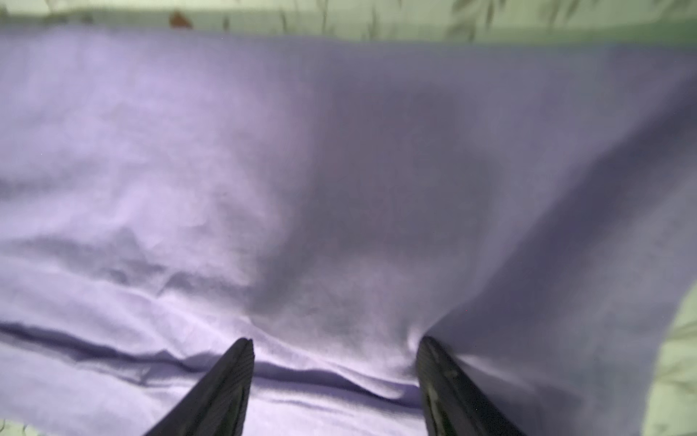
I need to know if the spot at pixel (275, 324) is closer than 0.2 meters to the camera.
Yes.
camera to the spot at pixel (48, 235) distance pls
Roughly 0.104 meters.
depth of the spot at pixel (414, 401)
Roughly 0.102 meters.
